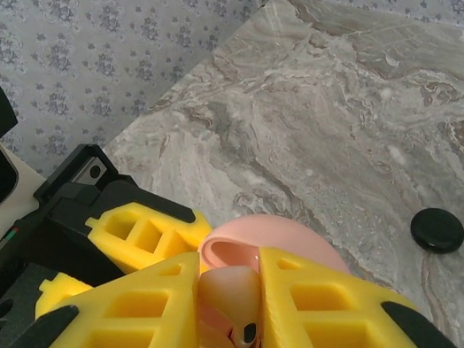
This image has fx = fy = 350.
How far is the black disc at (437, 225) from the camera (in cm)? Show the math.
Actual size ≈ 4.7 cm
Edges: (437, 208), (437, 252)
Apparent size = 252 − 208 = 44 px
Depth = focal length × actual size ÷ apparent size = 350 × 4.7 ÷ 44 = 37.4 cm
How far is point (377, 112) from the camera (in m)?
0.50
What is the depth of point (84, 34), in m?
0.62
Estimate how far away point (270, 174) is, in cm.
49.8
